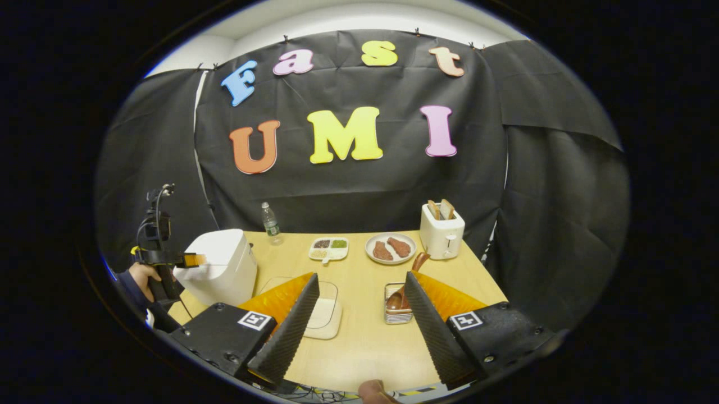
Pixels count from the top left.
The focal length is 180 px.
What's the 3D distance the point at column 359, row 247 to the white divided dish at column 330, row 249? In centimetres, please.
Answer: 12.1 cm
Depth ordering question: the white divided dish at column 330, row 249 in front of the point at column 333, row 122 relative to the camera?
Answer: yes
Estimate the real-world distance between the point at column 409, row 174 and the point at column 333, row 122. In centimetres, please.
Answer: 48.2 cm
how far between the point at column 307, row 248 and the point at column 205, row 183
In centimetres, please.
Answer: 79.8 cm
Distance of the point at column 453, row 110 from the lens? In centimetres, please.
Answer: 74.5 cm
What's the depth of the point at column 409, row 174 in this frame? In centimetres, please.
Answer: 86.6 cm
Give me the range from the camera to the point at column 205, row 183. In centimetres, please.
Answer: 78.8 cm
